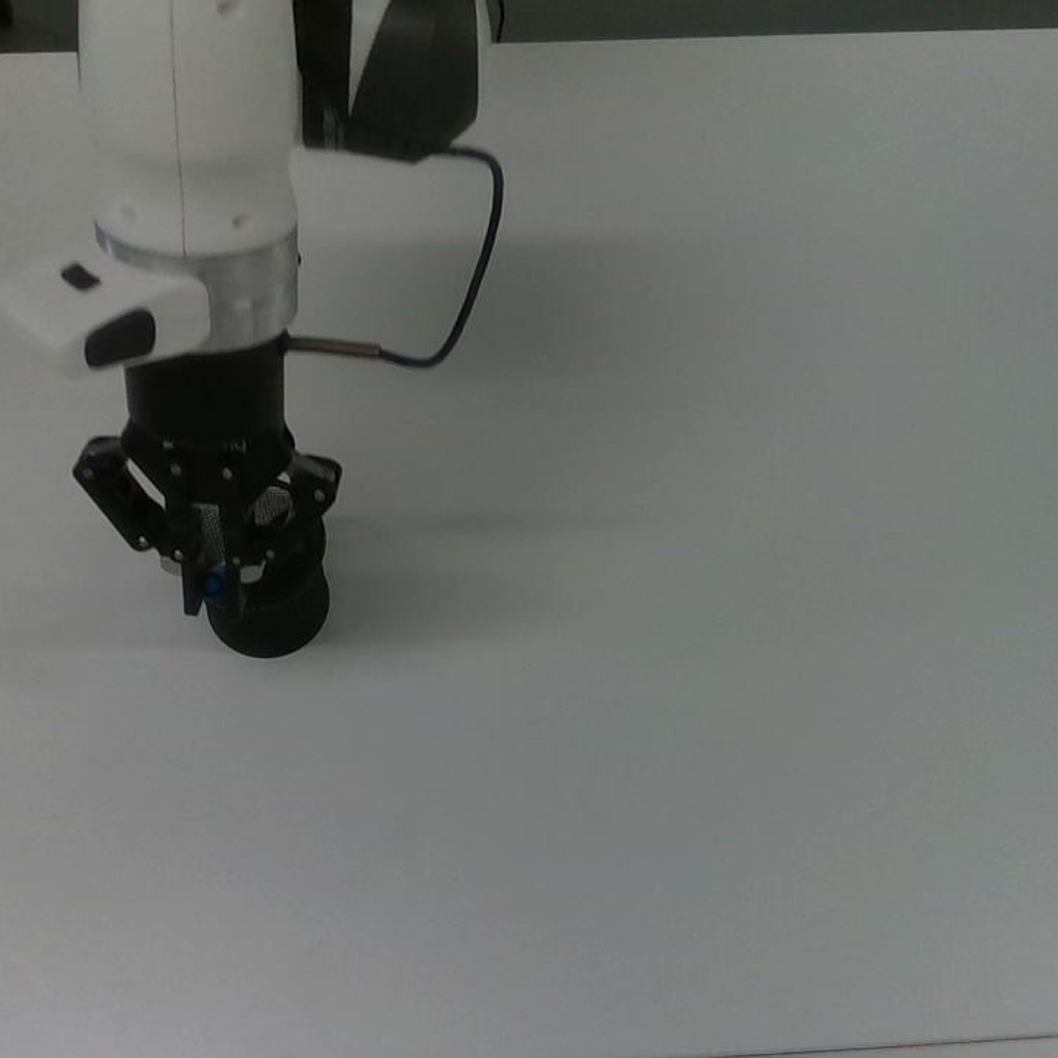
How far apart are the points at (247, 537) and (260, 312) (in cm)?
13.9
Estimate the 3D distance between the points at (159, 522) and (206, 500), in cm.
4.2
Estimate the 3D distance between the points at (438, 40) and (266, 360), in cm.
16.1
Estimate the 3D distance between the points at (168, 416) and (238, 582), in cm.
12.4
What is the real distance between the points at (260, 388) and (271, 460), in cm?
4.9
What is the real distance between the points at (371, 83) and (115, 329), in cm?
16.2
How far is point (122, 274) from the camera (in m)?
0.551
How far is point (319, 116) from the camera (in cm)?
60.2
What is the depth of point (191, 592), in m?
0.698
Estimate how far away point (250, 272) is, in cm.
55.9
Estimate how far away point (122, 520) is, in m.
0.671
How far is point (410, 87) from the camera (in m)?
0.586
